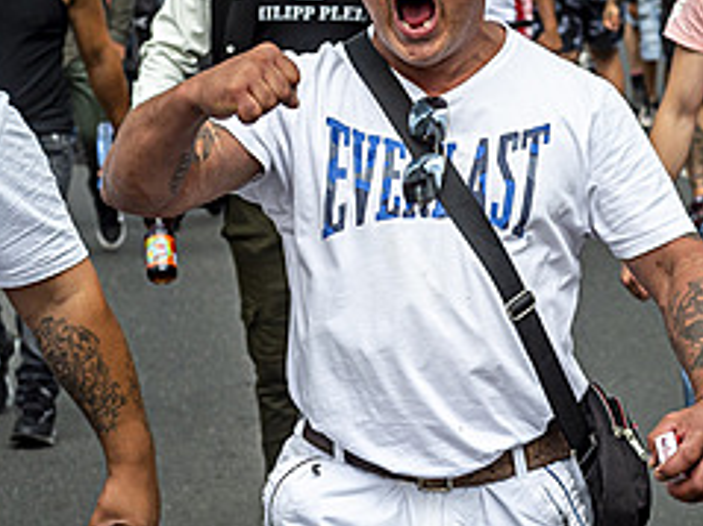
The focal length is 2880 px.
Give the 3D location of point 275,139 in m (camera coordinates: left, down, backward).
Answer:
(0.12, -0.20, -4.55)

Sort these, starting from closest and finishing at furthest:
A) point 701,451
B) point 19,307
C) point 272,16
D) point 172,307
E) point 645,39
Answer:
point 701,451
point 19,307
point 272,16
point 172,307
point 645,39

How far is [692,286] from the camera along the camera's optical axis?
4.48 meters

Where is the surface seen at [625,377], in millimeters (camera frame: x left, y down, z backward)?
(-985, 413, -10431)

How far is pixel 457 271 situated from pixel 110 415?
27.4 inches

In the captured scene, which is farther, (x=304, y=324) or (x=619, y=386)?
(x=619, y=386)

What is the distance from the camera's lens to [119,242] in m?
14.1

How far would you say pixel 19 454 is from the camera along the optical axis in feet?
31.1

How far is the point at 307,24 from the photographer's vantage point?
23.7 ft

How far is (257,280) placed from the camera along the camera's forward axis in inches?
295

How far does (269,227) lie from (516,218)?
3.01 meters

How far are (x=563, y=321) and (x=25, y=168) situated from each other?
0.91 meters

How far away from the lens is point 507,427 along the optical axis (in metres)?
4.46

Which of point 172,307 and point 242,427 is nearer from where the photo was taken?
point 242,427

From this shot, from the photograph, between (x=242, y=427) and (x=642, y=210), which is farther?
(x=242, y=427)

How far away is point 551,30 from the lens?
1453 centimetres

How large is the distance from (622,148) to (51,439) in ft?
17.4

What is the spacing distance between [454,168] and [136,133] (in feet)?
1.62

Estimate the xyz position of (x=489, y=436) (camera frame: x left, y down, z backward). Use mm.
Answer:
(-213, 267, -4451)

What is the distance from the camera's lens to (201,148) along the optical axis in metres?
4.54

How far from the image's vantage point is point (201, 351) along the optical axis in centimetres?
1123

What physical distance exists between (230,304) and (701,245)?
7.90 metres

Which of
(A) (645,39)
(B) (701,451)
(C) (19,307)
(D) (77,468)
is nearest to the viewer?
(B) (701,451)
